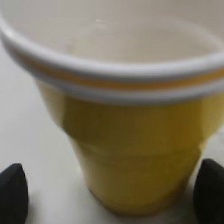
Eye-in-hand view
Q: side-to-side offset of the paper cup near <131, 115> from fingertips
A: right: 3 mm
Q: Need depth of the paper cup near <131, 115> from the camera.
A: 59 mm
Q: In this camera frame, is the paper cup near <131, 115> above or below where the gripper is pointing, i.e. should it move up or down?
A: up
